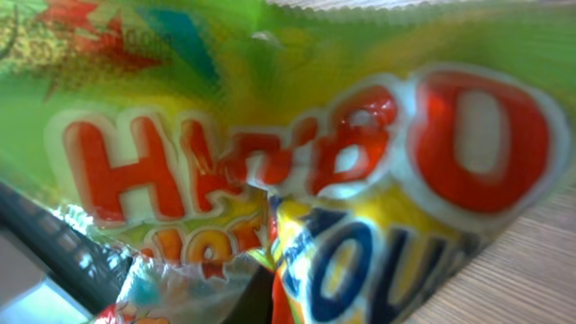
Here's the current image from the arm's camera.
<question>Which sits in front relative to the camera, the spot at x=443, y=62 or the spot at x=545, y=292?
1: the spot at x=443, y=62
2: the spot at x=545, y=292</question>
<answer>1</answer>
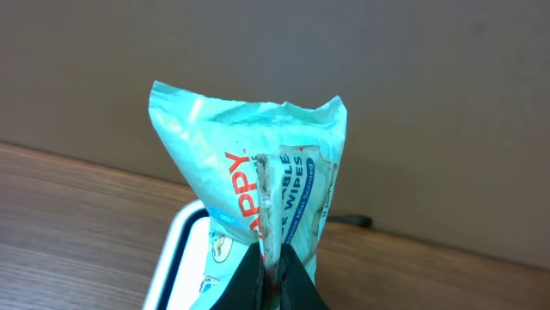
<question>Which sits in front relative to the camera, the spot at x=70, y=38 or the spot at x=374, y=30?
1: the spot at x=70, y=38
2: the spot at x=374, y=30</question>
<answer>2</answer>
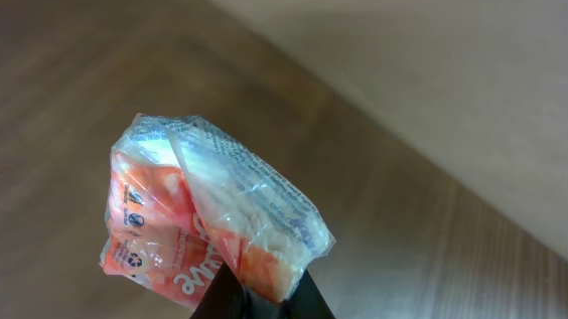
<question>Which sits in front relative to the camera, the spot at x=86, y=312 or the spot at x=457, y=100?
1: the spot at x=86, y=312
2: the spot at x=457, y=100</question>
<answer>1</answer>
